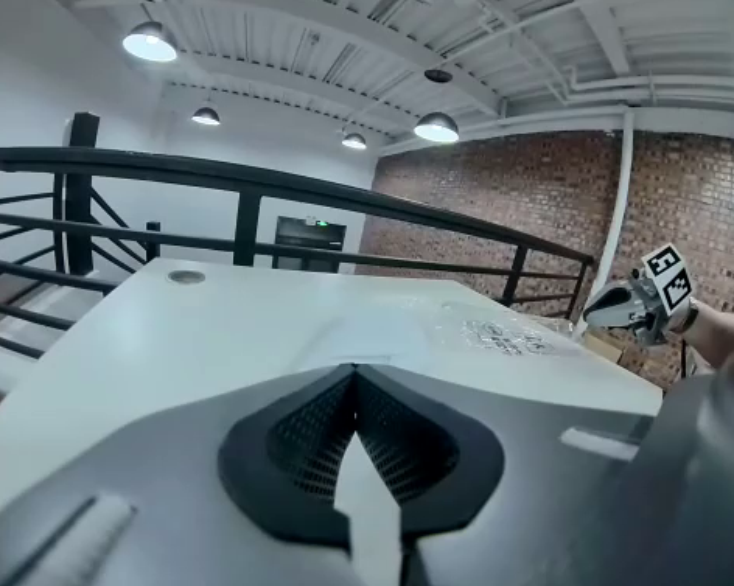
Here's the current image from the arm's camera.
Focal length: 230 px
Checking the spot at pixel x=260, y=125 against the spot at pixel x=470, y=258, the one with less depth is the spot at pixel x=470, y=258.
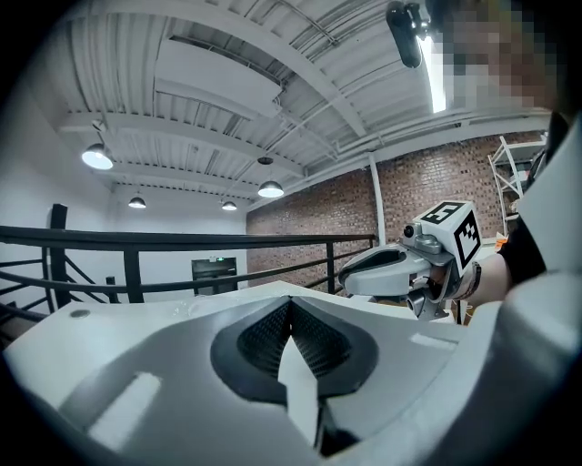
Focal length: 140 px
Checking the spot at pixel x=308, y=123 against the spot at pixel x=238, y=271, the one with less depth is the spot at pixel x=308, y=123.
